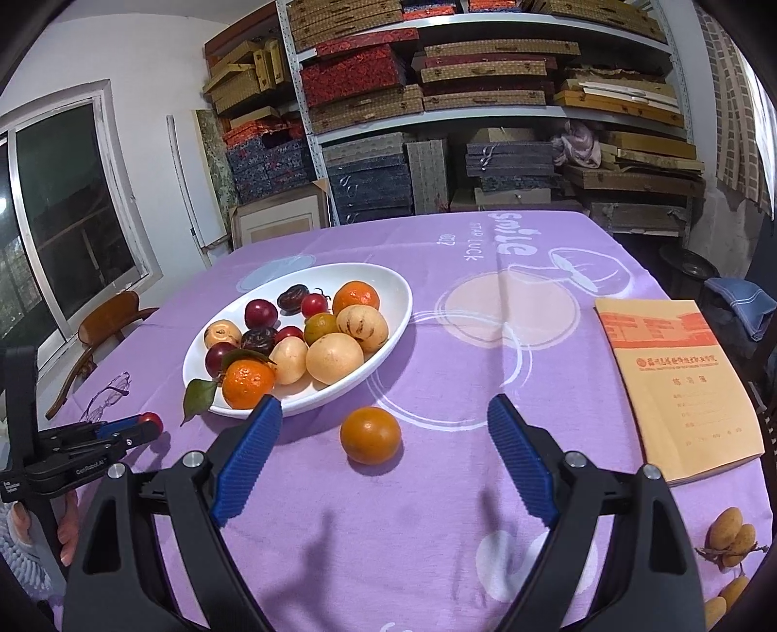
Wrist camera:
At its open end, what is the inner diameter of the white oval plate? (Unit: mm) 256mm.
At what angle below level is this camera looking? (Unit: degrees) 32°.
